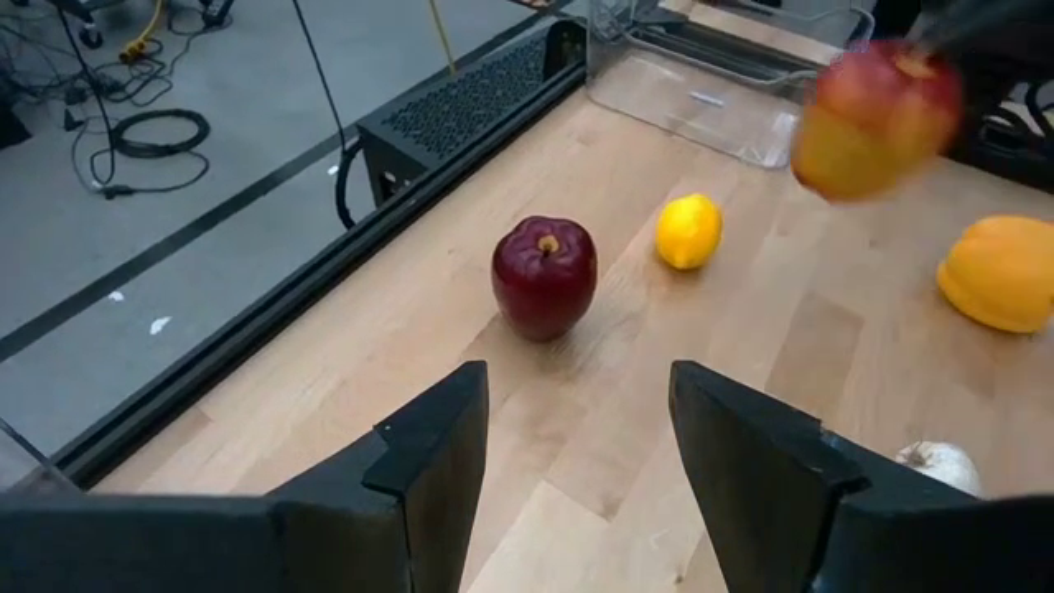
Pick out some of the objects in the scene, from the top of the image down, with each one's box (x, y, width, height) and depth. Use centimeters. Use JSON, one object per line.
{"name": "clear plastic bin", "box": [586, 0, 287, 168], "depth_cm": 49.3}
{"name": "black perforated metal box", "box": [357, 30, 193, 176], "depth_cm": 99.5}
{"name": "coiled black cable", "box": [89, 109, 122, 90], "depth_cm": 181.7}
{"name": "yellow lemon", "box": [655, 194, 68, 76], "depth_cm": 40.8}
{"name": "dark red apple", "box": [491, 216, 107, 125], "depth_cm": 32.6}
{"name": "orange bell pepper", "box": [937, 216, 117, 117], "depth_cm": 38.4}

